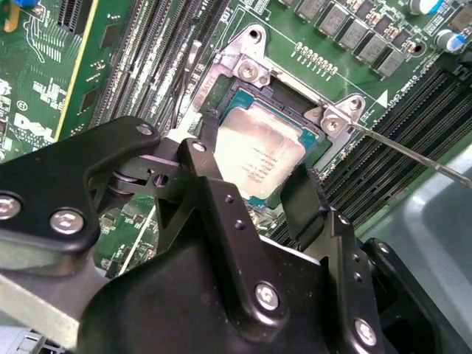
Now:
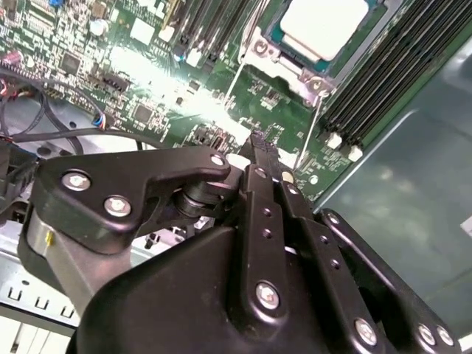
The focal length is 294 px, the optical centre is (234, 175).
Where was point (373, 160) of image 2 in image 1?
hidden
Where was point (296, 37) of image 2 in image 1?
hidden
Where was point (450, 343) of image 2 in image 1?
out of view
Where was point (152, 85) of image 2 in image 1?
hidden
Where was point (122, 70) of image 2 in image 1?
hidden
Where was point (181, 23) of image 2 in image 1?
hidden
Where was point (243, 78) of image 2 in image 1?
hidden
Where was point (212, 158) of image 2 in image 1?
moved
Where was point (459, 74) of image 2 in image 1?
[420, 221]
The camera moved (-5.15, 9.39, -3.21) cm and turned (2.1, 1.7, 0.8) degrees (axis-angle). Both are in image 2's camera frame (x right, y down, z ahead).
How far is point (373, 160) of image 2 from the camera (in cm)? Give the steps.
Match in image 1: hidden, so can't triangulate
Depth by eye ≈ 22.2 cm
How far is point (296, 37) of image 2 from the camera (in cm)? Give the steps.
Match in image 1: hidden, so can't triangulate
Depth by eye ≈ 18.5 cm
